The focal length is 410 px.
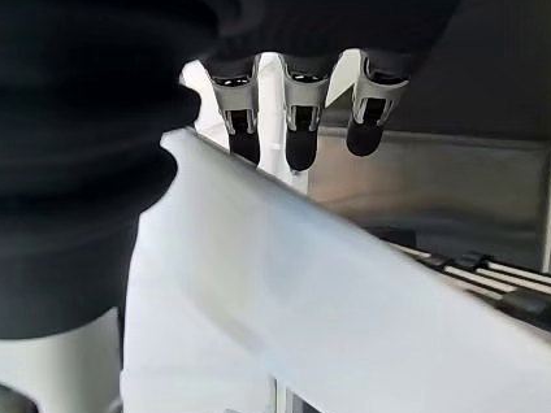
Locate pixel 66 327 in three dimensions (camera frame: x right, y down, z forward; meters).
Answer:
(-0.033, 0.020, 0.064)

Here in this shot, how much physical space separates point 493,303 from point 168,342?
1.482 ft

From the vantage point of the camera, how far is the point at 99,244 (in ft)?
0.202

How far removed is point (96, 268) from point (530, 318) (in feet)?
0.441

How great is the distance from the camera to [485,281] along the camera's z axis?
0.168m

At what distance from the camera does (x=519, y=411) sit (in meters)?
0.097

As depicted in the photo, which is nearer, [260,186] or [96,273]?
[96,273]

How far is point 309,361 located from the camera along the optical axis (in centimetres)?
11.9

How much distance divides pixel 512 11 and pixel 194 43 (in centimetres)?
15.8

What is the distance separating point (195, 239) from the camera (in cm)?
12.6

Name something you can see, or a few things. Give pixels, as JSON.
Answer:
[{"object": "dish", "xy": [389, 346]}]

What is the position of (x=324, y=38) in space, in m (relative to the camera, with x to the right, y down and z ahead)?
(0.010, -0.035, 0.088)

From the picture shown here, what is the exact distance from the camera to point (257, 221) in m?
0.115

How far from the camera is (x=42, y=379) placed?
2.60 inches

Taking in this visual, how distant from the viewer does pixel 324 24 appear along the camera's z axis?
0.272 ft

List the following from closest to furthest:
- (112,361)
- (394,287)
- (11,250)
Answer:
(11,250) → (112,361) → (394,287)

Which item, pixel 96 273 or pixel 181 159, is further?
pixel 181 159
